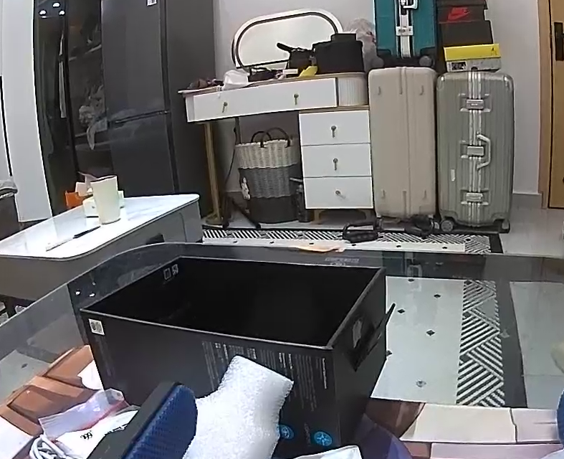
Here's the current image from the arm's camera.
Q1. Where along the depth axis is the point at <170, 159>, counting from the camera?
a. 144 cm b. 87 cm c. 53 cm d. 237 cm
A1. d

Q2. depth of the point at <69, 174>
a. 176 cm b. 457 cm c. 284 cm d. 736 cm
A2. c

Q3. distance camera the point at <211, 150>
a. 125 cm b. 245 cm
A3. b

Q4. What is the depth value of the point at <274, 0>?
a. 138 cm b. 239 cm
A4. b

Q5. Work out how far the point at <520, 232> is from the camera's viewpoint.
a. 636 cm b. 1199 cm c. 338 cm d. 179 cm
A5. d

